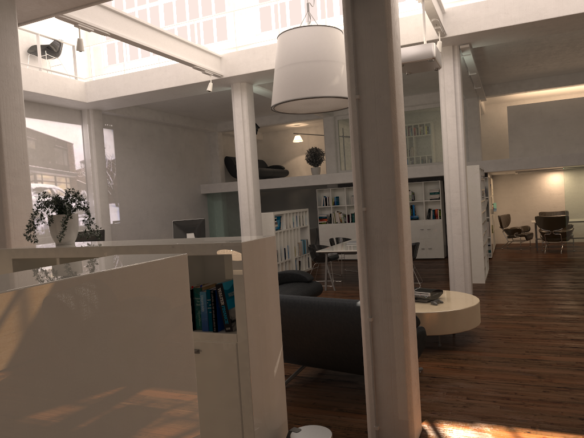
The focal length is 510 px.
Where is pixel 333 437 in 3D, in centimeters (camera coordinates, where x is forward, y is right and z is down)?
(461, 38, 199)

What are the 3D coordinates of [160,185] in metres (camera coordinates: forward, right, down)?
(16.84, -4.38, -1.11)

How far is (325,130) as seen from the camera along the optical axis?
17.8m

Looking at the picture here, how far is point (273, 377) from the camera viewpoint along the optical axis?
3.82 m

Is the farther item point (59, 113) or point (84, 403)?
point (59, 113)

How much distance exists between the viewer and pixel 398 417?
14.2 ft

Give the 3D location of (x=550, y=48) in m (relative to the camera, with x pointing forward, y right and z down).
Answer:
(11.85, 6.06, -3.99)

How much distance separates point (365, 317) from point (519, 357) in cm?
319

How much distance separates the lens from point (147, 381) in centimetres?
254

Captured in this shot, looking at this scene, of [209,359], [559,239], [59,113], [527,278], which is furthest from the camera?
[559,239]

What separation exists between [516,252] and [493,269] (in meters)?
3.74

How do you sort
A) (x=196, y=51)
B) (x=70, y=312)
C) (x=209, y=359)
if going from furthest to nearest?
1. (x=196, y=51)
2. (x=209, y=359)
3. (x=70, y=312)

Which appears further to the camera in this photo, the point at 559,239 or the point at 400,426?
the point at 559,239

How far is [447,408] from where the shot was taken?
5.07m

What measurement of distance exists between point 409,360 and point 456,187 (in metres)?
6.43

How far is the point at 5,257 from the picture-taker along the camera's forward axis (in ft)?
14.5

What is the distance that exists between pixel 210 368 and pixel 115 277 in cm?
150

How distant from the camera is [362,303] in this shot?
4.39 metres

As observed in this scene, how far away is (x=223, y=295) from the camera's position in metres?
3.58

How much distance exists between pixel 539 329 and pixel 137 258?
6.79m

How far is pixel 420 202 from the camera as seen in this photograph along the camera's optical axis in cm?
1652

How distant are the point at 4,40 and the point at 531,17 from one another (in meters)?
8.15
